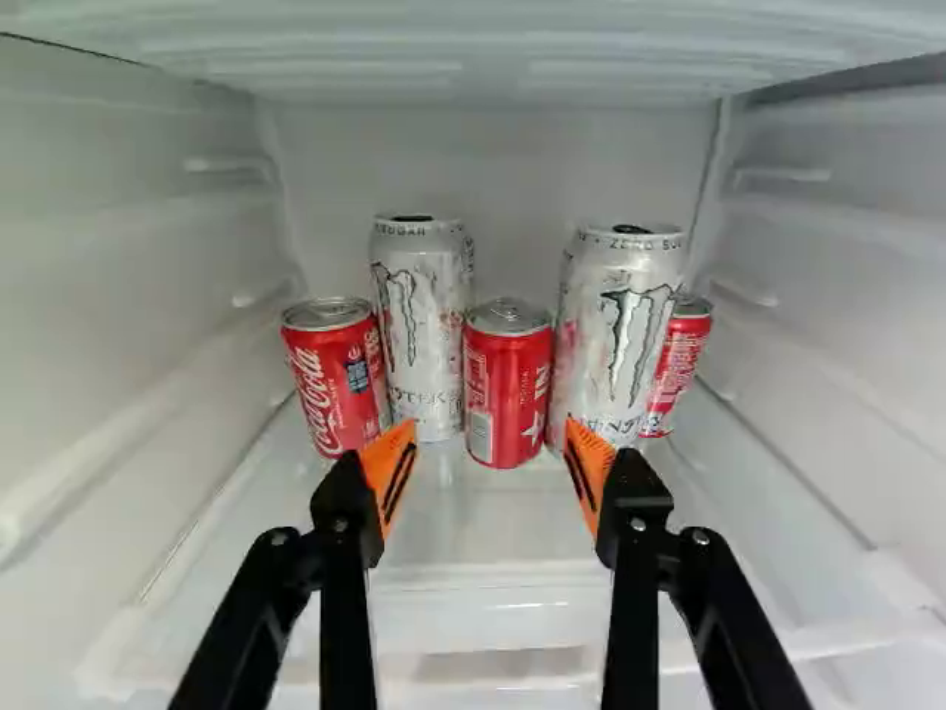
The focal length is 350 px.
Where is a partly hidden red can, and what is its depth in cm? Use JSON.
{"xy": [680, 355], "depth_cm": 23.1}
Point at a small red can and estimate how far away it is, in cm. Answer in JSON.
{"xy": [507, 389], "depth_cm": 21.0}
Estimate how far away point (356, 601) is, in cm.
9.8
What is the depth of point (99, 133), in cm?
14.6
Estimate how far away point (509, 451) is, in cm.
23.4
